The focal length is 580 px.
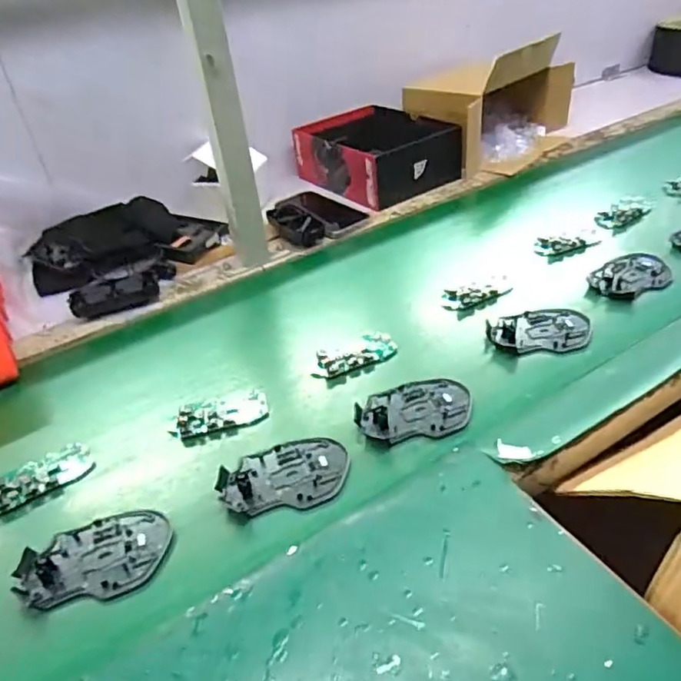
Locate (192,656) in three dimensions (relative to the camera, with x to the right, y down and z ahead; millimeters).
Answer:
(-101, 216, 396)

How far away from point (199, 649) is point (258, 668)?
0.044 m

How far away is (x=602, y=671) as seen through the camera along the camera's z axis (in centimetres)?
37.0

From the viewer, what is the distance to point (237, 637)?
1.329 feet

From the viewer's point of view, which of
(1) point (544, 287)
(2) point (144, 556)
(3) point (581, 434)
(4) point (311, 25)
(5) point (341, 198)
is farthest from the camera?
(4) point (311, 25)

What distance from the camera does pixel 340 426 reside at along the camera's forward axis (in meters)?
0.567

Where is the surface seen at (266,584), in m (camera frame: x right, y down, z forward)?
(-0.055, 0.182, 0.432)

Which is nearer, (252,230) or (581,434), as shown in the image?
(581,434)

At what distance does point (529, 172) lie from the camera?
1.014 meters

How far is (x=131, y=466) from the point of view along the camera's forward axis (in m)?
0.552

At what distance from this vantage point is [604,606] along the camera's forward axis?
40.2cm

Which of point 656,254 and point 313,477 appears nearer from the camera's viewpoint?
point 313,477

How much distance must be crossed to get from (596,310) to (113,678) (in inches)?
23.31

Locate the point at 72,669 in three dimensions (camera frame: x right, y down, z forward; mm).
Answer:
(-184, 227, 399)

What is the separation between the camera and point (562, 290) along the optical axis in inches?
28.60

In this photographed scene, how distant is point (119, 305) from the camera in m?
0.749

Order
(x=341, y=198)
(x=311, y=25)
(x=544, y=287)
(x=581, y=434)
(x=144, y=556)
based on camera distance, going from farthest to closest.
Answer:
(x=311, y=25), (x=341, y=198), (x=544, y=287), (x=581, y=434), (x=144, y=556)

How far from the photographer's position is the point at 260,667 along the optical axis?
0.389m

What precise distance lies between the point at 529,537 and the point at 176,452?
328 mm

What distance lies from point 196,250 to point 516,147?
0.614 m

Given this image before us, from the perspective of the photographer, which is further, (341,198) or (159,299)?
(341,198)

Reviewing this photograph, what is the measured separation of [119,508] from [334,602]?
21.2 cm

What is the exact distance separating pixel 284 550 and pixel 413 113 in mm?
839
